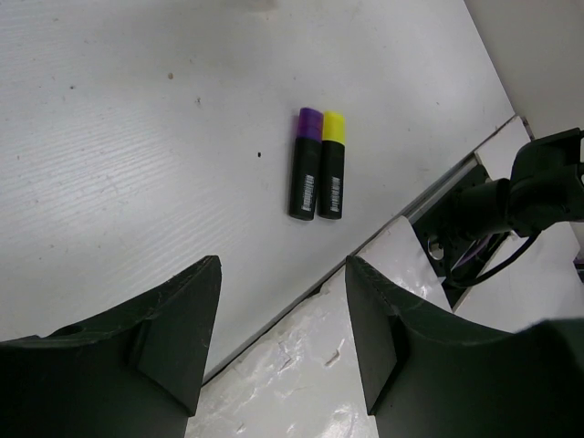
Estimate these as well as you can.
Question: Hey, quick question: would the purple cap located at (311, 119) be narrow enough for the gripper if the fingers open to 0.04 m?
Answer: yes

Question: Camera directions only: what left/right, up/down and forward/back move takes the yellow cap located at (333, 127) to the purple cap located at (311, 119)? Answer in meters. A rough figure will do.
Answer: 0.02 m left, 0.00 m up, 0.01 m back

